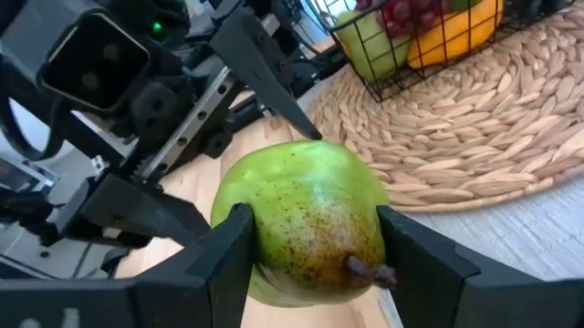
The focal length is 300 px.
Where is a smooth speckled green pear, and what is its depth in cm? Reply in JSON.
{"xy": [301, 231], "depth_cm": 9.2}
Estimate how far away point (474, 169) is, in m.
0.257
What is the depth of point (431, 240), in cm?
7.6
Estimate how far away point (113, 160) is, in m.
0.567
